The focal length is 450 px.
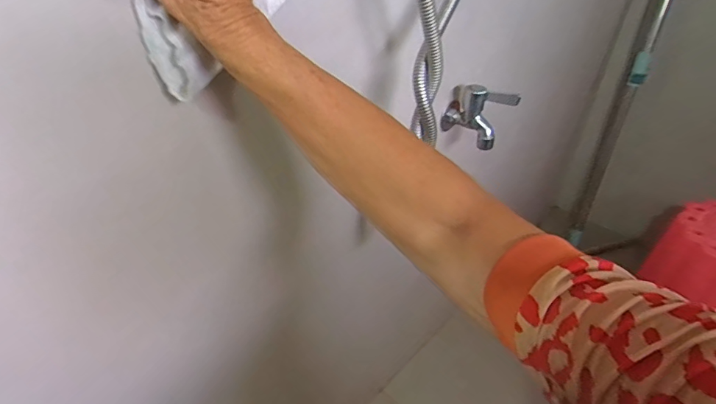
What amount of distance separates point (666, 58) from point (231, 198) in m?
1.216

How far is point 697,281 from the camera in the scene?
39.47 inches

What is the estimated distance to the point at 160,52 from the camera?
286mm

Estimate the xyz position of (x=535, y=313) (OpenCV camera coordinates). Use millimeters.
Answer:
(88, 55, 234)

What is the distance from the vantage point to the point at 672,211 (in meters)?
1.221

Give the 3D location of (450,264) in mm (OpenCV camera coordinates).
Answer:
(58, 40, 295)

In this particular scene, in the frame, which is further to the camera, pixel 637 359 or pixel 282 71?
pixel 282 71

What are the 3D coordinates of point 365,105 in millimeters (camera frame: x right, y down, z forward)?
(4, -63, 294)

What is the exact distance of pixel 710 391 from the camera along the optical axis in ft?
0.599

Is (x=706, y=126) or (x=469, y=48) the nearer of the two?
(x=706, y=126)

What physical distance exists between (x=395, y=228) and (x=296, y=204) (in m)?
0.171

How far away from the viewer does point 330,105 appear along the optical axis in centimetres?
28.4

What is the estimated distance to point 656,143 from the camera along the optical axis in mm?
1263

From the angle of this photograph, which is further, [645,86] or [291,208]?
[645,86]

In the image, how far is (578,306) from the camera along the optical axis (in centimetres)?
22.4

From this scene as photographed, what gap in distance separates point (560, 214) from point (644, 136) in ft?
0.958

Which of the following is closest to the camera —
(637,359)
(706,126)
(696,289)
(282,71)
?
(637,359)

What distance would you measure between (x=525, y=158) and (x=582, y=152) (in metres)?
0.145

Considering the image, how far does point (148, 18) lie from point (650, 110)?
4.029ft

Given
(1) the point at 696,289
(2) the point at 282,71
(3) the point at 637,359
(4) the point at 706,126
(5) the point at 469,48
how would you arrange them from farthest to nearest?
(5) the point at 469,48, (4) the point at 706,126, (1) the point at 696,289, (2) the point at 282,71, (3) the point at 637,359

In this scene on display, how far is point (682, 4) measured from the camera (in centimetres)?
103.9

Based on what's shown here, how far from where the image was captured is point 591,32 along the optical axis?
1112mm

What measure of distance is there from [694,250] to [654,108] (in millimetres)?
369
